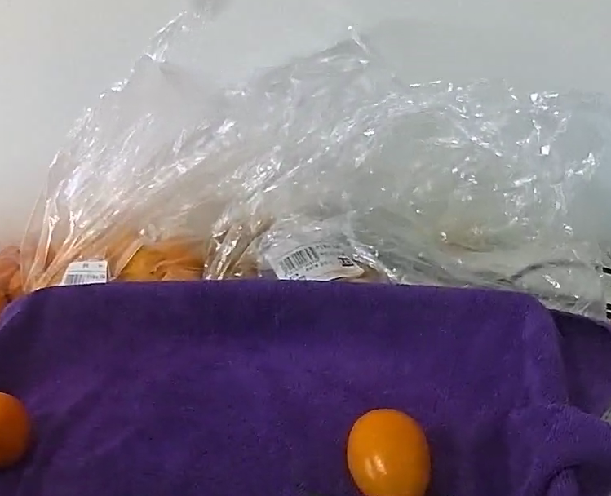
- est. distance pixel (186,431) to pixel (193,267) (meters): 0.148
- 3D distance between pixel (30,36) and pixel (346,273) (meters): 0.380
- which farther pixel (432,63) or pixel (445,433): pixel (432,63)
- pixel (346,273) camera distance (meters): 0.294
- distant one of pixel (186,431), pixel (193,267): pixel (193,267)
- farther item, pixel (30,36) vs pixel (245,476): pixel (30,36)
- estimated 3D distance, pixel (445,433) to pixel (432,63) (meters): 0.285
